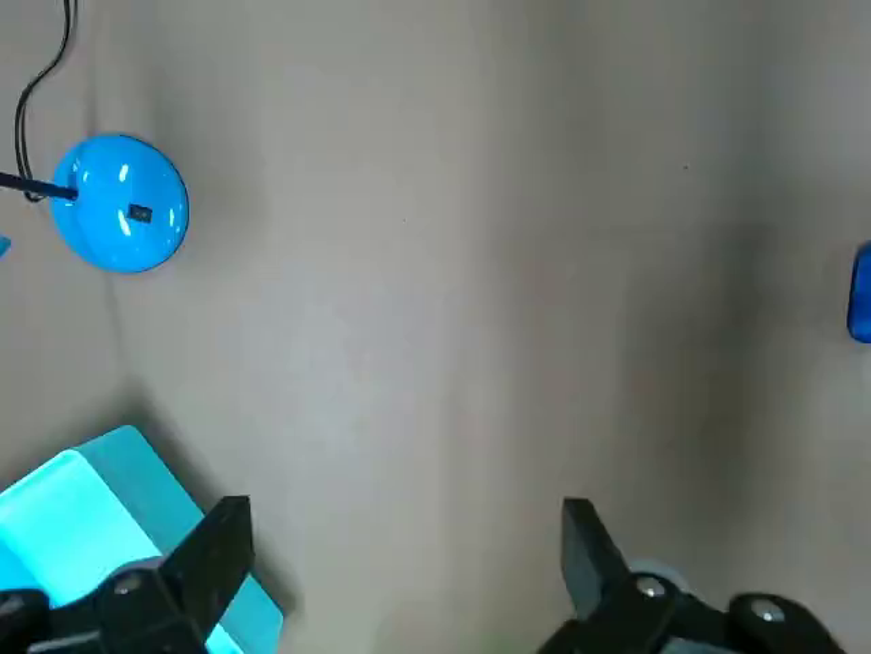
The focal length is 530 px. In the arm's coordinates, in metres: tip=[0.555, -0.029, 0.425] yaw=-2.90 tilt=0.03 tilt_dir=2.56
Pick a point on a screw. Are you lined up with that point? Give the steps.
Screw: pixel (766, 609)
Where the gripper would land: (428, 322)
Error right in the image: about 0.063 m
Error up in the image: about 0.013 m (as if seen from straight overhead; perspective puts the point's pixel below the landing spot)
Image right, in the arm's axes = (cos(yaw), sin(yaw)) = (cos(-2.90), sin(-2.90)) = (-0.971, -0.239)
Image up, in the arm's axes = (-sin(yaw), cos(yaw)) = (0.239, -0.971)
Move = error right * image right + error up * image up = 0.063 * (-0.971, -0.239) + 0.013 * (0.239, -0.971) = (-0.058, -0.028) m
Target = tip + move = (0.555, -0.029) + (-0.058, -0.028) = (0.497, -0.057) m
Length of the move = sqrt((-0.058)^2 + (-0.028)^2) = 0.064 m
Lined up (within 0.02 m)? 0.064 >= 0.02, so no
